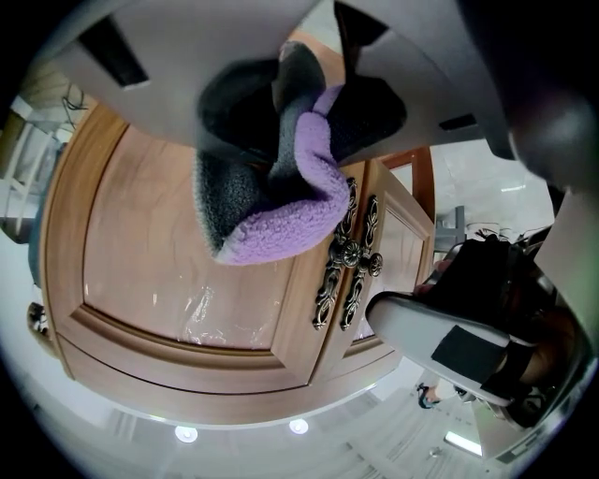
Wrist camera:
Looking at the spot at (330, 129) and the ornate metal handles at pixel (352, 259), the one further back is the ornate metal handles at pixel (352, 259).
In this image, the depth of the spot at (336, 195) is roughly 7 centimetres.
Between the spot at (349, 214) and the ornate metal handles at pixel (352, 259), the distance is 4 centimetres.
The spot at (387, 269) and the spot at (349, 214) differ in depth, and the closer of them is the spot at (349, 214).
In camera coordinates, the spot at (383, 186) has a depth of 15 centimetres.
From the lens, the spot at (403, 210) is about 18 centimetres away.
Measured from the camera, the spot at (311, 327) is 11 centimetres away.
